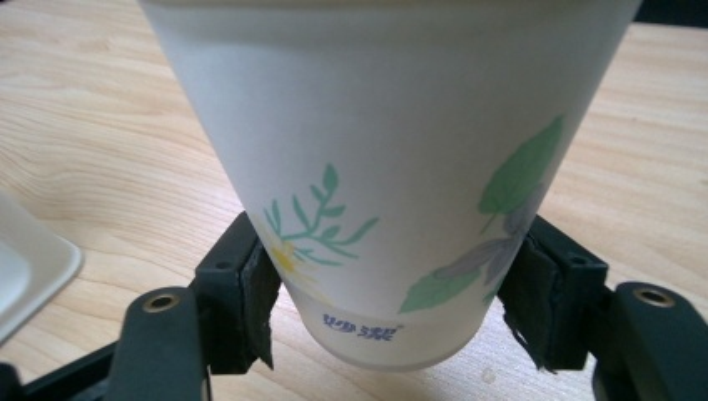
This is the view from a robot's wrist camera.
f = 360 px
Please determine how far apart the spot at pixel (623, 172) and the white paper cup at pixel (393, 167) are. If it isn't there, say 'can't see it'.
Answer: 212 mm.
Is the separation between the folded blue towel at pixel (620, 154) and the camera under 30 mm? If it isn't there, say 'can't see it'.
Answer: can't see it
